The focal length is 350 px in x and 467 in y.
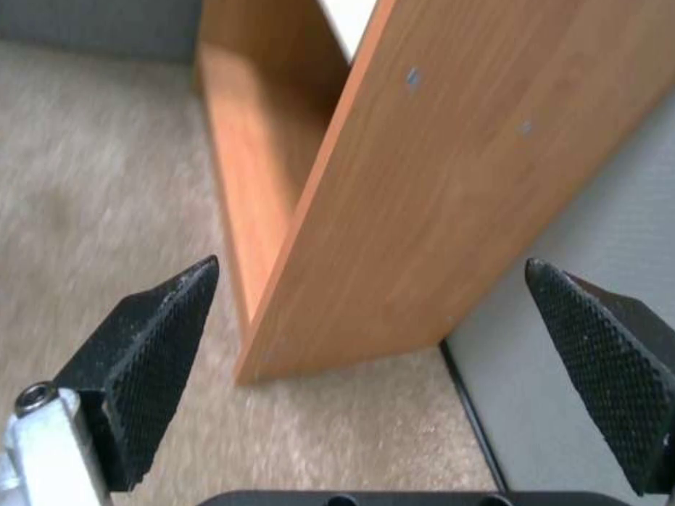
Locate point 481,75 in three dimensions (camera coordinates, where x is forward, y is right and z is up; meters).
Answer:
(0.213, 0.087, 0.081)

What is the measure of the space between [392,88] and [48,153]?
40.3 centimetres

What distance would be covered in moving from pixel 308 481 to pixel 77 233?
1.030 feet

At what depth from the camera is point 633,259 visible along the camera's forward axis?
13.03 inches

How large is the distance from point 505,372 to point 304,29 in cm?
49.1

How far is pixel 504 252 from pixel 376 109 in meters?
0.272

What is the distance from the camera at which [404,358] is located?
0.510m

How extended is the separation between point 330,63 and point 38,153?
436 mm

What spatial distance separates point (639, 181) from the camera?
327 millimetres

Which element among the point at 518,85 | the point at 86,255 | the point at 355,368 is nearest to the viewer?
the point at 518,85

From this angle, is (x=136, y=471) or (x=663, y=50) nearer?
(x=136, y=471)

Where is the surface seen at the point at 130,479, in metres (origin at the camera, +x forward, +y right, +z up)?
(0.076, -0.044, -0.036)

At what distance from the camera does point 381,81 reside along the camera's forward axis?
192 mm

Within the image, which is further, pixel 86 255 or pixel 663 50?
pixel 86 255

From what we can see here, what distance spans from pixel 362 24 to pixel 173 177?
37.4 cm

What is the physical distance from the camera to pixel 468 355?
0.506 m

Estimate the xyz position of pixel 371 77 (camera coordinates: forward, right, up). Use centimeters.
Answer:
(18.7, 1.8, 7.0)

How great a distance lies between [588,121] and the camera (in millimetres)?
288

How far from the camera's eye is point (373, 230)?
0.925 feet

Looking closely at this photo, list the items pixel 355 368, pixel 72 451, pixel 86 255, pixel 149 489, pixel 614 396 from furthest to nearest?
pixel 355 368 > pixel 86 255 > pixel 149 489 > pixel 614 396 > pixel 72 451

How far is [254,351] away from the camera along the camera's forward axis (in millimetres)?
346

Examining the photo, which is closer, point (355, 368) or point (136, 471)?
point (136, 471)

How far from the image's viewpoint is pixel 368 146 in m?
0.221
